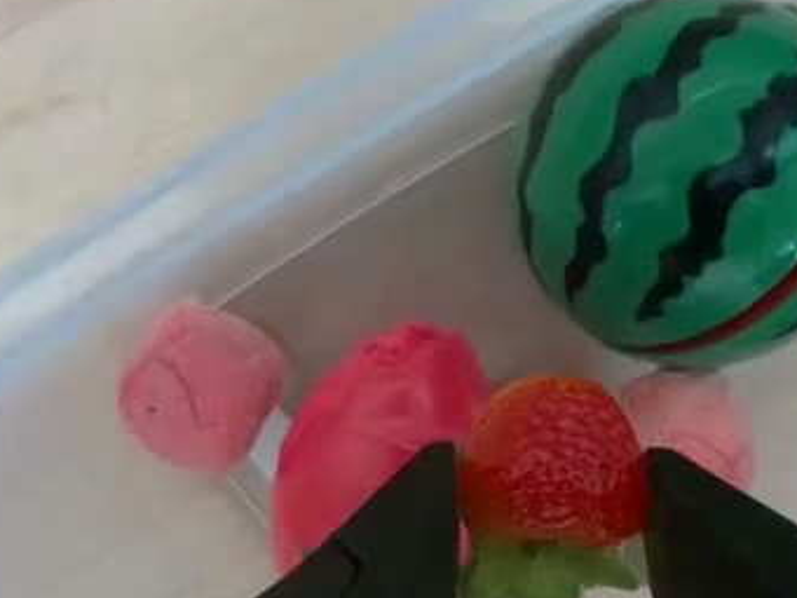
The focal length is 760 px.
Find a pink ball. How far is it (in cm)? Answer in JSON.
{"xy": [205, 371], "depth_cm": 13.4}
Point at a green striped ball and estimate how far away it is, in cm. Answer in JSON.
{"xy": [706, 162], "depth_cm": 10.4}
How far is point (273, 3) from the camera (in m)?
0.140
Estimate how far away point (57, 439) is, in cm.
15.5
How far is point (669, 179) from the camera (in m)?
0.105
